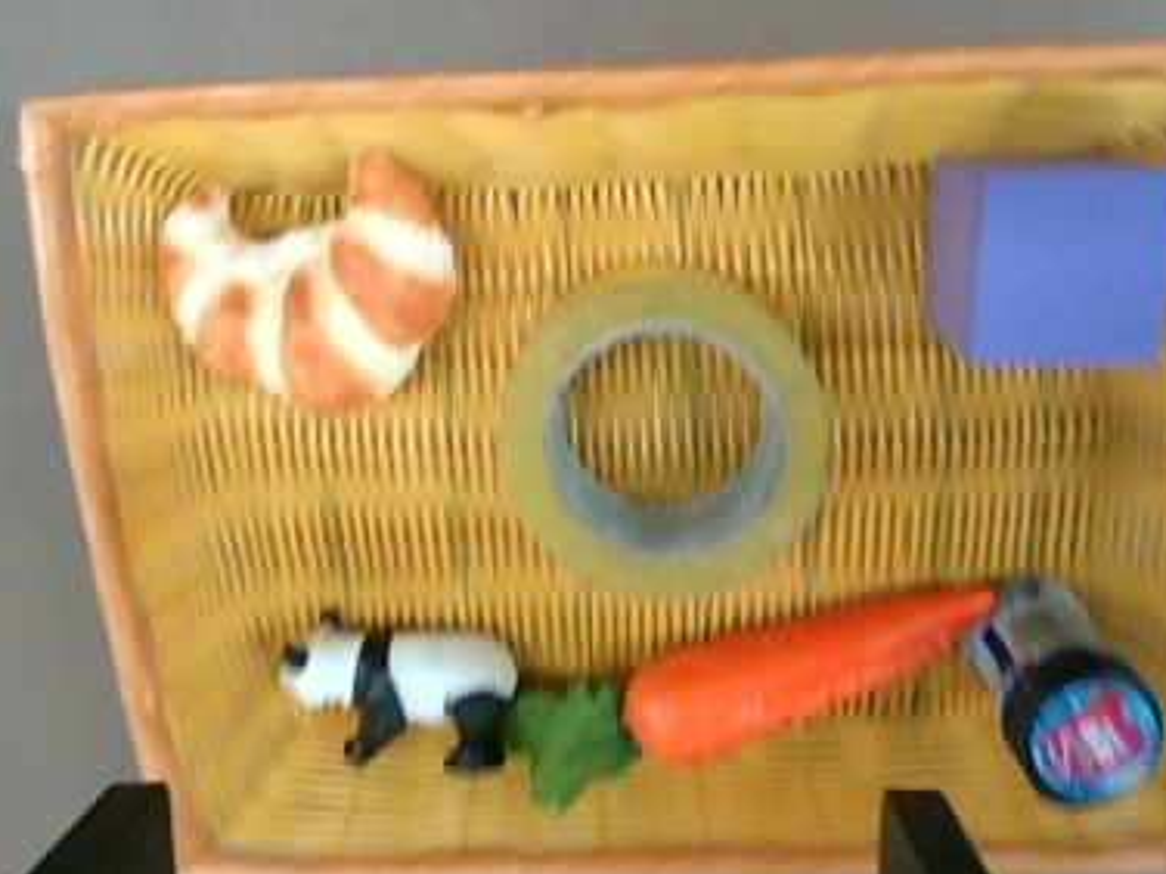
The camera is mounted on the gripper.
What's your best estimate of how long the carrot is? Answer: About 5.4 inches.
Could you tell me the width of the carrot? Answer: About 1.4 inches.
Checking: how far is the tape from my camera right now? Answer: About 17.8 inches.
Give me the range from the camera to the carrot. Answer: About 17.4 inches.
